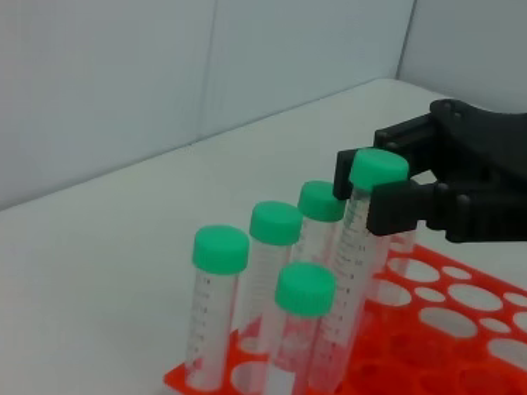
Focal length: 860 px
Question: Pulling a string tight with the green cap near column 305, row 294 as the anchor and the test tube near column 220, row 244 as the far end, which way does it stretch in the image, right or left? Return JSON.
Answer: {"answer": "left"}

Question: If you average the pixel positions of the test tube and the green cap near column 305, row 294, is the result to the left or right of the test tube? Return JSON.
Answer: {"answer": "right"}

